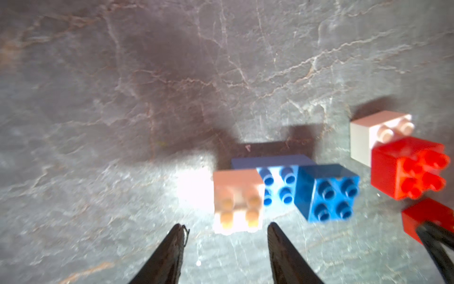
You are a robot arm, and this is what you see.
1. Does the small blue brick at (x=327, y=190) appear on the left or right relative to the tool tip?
Going by the photo, right.
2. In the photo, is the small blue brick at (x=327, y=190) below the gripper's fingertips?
No.
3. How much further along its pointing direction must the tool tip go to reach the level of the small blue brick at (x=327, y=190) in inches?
0.6 inches or so.
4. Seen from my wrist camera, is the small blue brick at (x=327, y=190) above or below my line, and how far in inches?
Jog 0.6 inches up.
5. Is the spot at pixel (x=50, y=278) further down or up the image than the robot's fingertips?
In the image, the spot at pixel (x=50, y=278) appears further down.
